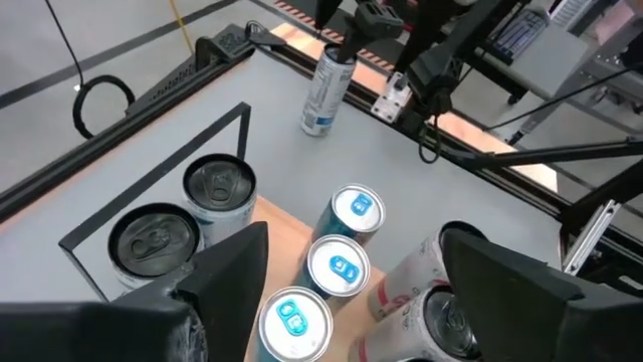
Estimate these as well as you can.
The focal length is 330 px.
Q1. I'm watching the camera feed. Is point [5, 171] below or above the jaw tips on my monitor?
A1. above

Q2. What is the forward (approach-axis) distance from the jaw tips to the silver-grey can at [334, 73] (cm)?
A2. ~42.0cm

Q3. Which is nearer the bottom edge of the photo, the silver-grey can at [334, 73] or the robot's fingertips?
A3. the robot's fingertips

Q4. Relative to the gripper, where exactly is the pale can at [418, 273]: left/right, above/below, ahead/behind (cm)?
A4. right by 7.7cm, down by 12.5cm, forward by 15.9cm

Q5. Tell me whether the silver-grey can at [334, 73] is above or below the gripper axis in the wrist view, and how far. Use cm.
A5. up by 4.4cm

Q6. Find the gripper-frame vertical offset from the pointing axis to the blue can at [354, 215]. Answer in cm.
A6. down by 7.2cm

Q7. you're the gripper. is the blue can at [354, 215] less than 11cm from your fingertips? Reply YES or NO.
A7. NO

